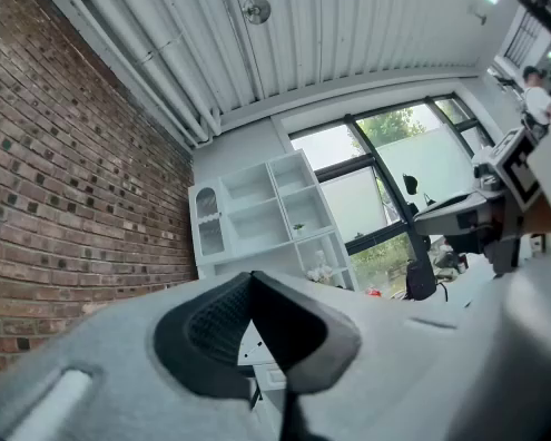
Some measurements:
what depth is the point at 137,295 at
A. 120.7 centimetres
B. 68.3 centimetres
B
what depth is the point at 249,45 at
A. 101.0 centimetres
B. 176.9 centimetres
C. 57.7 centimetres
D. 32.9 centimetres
A
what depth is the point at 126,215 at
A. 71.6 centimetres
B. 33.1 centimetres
A
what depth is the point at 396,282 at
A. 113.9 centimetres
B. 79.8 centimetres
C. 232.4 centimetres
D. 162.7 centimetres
D
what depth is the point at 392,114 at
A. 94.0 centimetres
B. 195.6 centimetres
B
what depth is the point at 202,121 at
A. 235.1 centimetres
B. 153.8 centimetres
B
